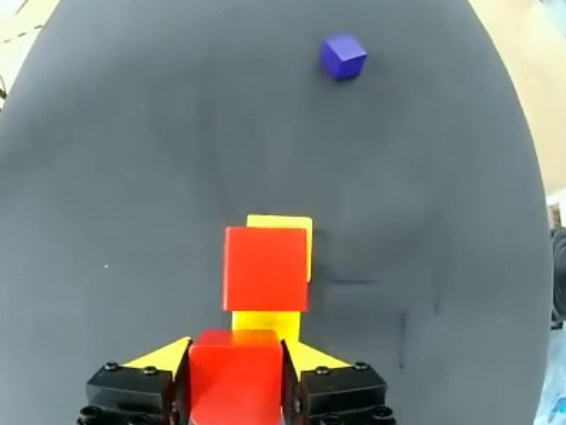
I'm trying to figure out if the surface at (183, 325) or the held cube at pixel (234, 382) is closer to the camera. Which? held cube at pixel (234, 382)
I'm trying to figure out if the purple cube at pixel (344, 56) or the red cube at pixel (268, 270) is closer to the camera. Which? red cube
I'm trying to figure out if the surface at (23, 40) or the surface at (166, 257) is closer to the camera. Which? surface at (166, 257)
